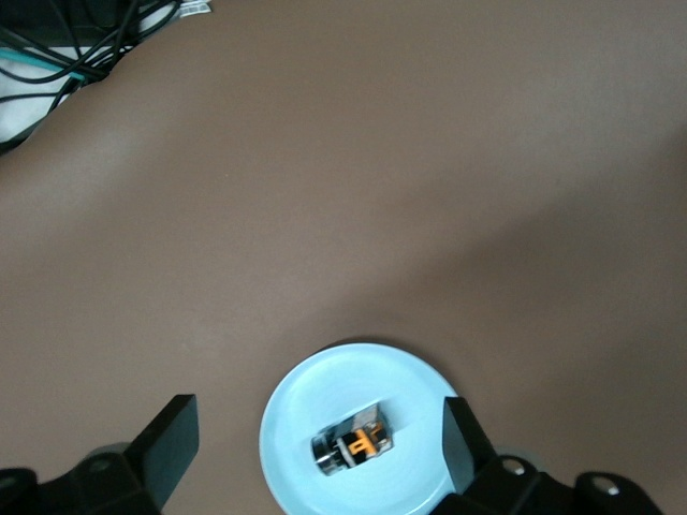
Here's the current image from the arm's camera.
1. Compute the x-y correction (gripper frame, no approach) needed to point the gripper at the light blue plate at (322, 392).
Left: 12 mm, then down: 73 mm.
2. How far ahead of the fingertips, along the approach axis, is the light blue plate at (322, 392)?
205 mm.
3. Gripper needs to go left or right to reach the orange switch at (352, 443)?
Right.
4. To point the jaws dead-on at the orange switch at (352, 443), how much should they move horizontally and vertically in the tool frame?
Right: 15 mm, then down: 104 mm.
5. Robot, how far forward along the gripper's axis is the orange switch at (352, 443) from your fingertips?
172 mm.
